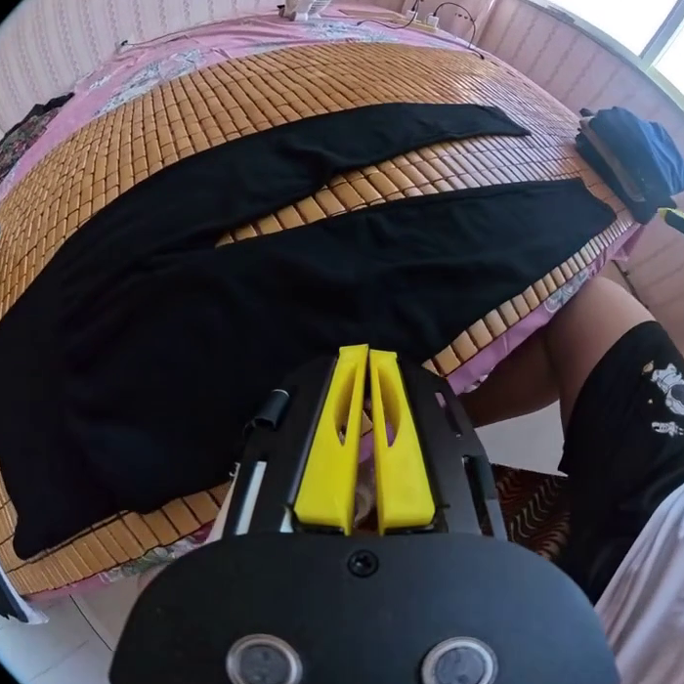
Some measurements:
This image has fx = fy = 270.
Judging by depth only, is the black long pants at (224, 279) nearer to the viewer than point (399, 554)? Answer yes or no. No
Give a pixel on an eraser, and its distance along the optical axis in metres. I can't see the eraser here.
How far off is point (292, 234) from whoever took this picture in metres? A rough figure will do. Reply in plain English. About 0.25m.
